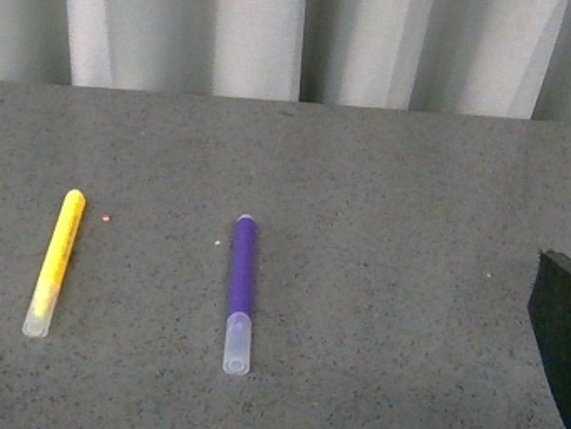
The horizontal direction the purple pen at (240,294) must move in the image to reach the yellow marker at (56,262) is left.
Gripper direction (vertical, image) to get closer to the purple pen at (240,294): down.
